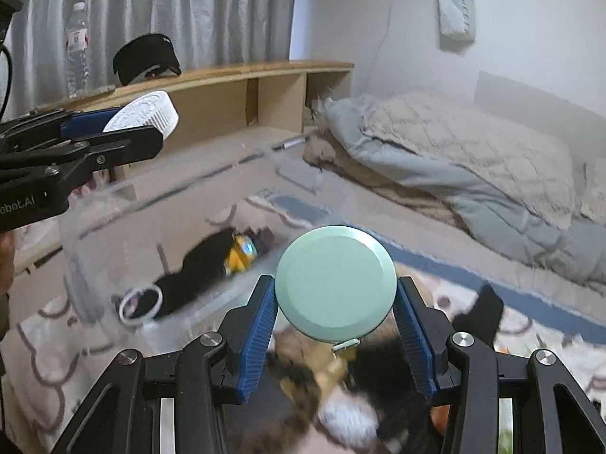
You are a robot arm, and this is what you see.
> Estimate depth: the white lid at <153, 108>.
13.8 cm
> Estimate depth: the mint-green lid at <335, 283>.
10.9 cm
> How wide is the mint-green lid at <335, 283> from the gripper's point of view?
4.7 cm
